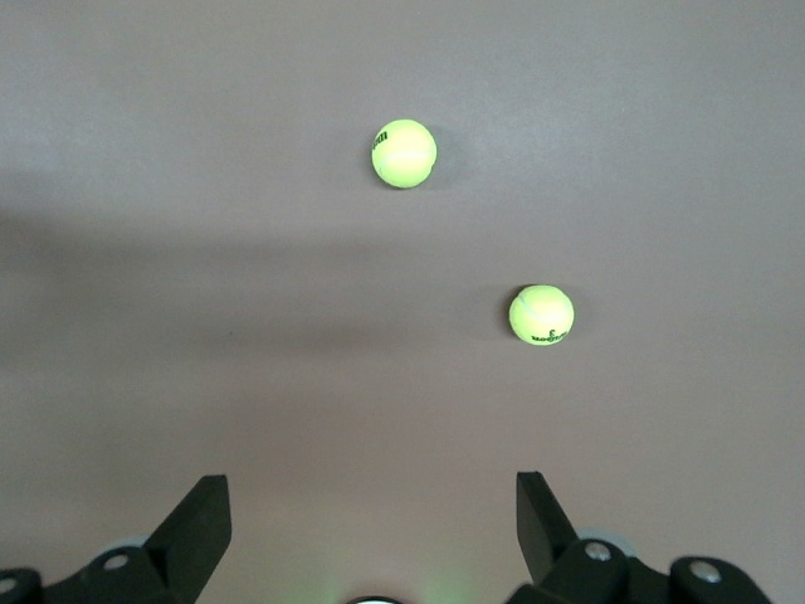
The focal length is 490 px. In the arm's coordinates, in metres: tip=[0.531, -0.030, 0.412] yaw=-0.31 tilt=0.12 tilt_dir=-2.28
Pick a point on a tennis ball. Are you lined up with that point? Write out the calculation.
Tennis ball: pixel (404, 150)
Where the gripper would land: (409, 273)
Gap right in the image: about -0.003 m
Gap up in the image: about 0.133 m
Image right, in the arm's axes = (cos(yaw), sin(yaw)) = (cos(-0.31), sin(-0.31)) = (0.952, -0.305)
Image up, in the arm's axes = (-sin(yaw), cos(yaw)) = (0.305, 0.952)
Move = gap right * image right + gap up * image up = -0.003 * (0.952, -0.305) + 0.133 * (0.305, 0.952) = (0.038, 0.128) m
New position = tip + move = (0.531, -0.030) + (0.038, 0.128) = (0.569, 0.098) m
Distance to move = sqrt(0.038^2 + 0.128^2) = 0.134 m
Lined up (within 0.02 m)? 0.134 >= 0.02, so no
